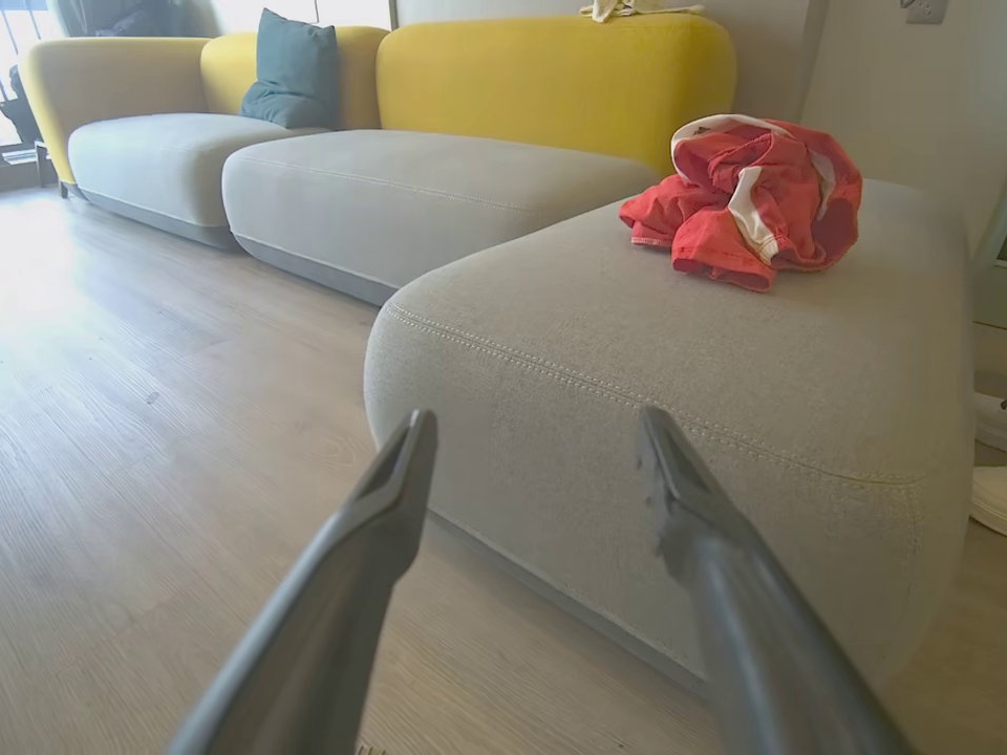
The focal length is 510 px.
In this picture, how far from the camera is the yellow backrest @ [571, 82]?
125.4 cm

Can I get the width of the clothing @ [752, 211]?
20.2 cm

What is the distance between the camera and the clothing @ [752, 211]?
50.0 cm

